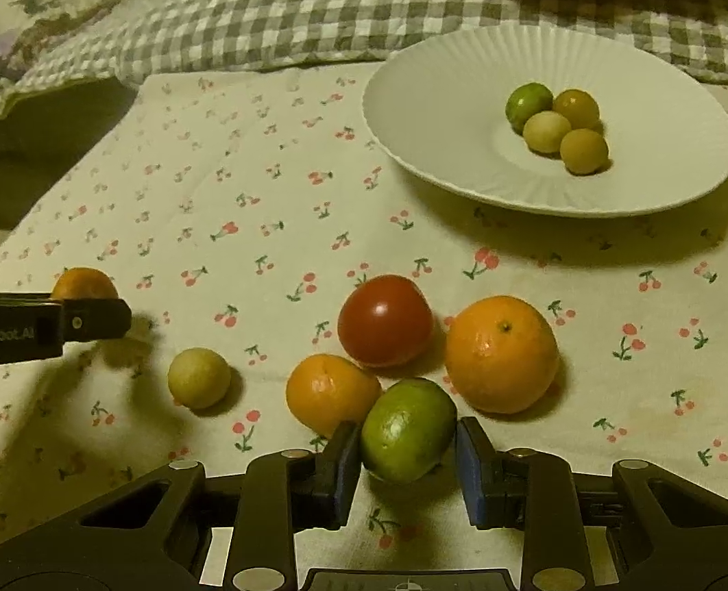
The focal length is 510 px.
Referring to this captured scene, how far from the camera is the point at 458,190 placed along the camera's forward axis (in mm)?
206

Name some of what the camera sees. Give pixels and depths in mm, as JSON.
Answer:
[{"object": "white plate", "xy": [444, 123], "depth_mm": 285}, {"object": "large orange", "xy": [502, 354], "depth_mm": 166}, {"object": "red tomato", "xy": [386, 320], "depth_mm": 189}, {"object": "green fruit", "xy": [408, 428], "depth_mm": 129}, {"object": "pale yellow fruit", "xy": [199, 378], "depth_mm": 201}]

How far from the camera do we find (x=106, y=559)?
0.188 ft

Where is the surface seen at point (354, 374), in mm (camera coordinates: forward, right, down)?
(174, -3, 27)

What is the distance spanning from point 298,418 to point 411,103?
0.640ft

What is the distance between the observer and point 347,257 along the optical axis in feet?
0.829

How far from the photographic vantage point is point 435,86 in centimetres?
29.9

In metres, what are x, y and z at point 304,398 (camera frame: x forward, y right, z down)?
(0.175, -0.021, 0.036)

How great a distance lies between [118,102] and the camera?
538 mm

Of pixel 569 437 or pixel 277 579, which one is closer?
pixel 277 579

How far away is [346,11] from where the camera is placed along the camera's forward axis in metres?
0.402

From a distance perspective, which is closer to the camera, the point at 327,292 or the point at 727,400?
the point at 727,400

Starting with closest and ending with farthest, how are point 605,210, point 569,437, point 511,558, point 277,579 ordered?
point 277,579, point 511,558, point 569,437, point 605,210

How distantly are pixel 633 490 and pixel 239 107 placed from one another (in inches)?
16.33

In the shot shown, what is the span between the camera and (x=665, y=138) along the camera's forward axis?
24.7cm

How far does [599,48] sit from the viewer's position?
0.296 m

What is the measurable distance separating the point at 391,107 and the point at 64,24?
0.821 meters

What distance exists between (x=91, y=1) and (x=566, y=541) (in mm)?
1088
